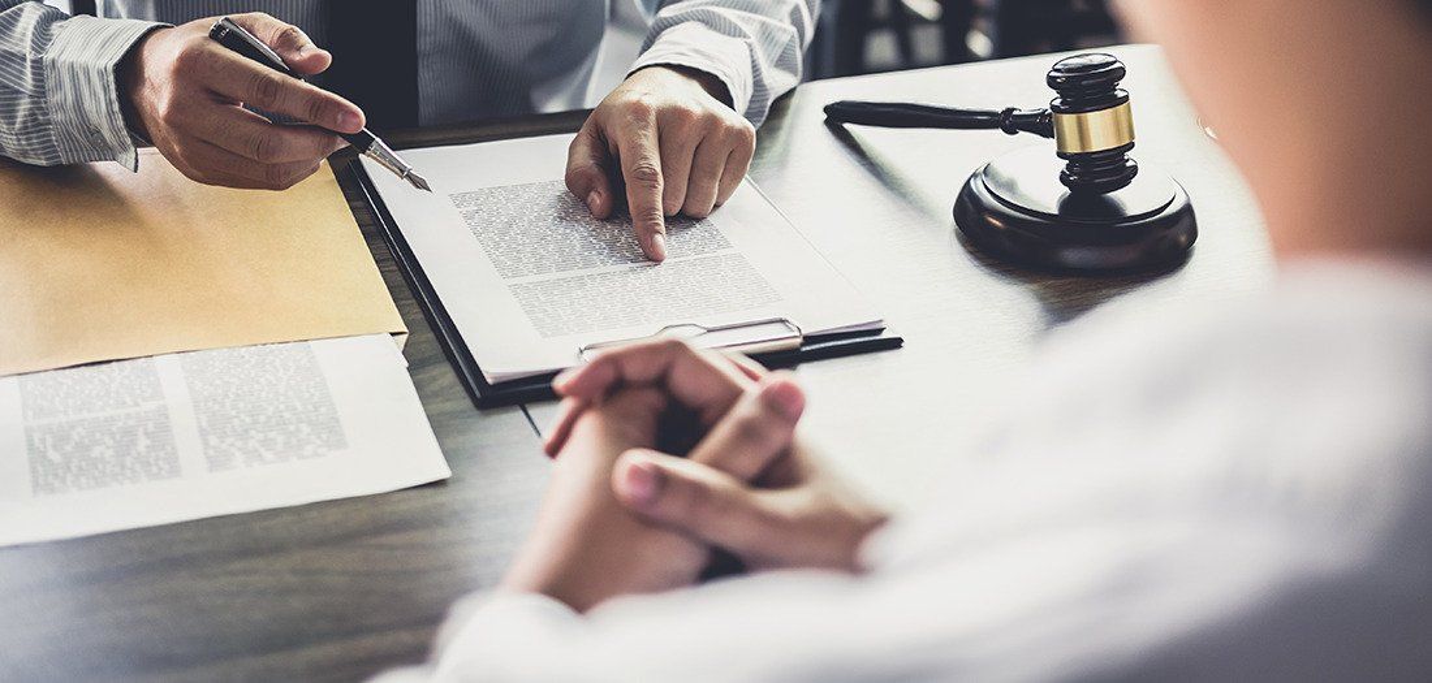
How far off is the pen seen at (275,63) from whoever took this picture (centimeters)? 126
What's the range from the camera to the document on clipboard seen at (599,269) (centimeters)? 120
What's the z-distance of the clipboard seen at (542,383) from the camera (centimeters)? 109
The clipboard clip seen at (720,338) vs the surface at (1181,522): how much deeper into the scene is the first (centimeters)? 36
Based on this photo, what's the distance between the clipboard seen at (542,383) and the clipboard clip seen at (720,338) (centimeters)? 10
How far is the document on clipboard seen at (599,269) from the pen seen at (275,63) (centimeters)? 23
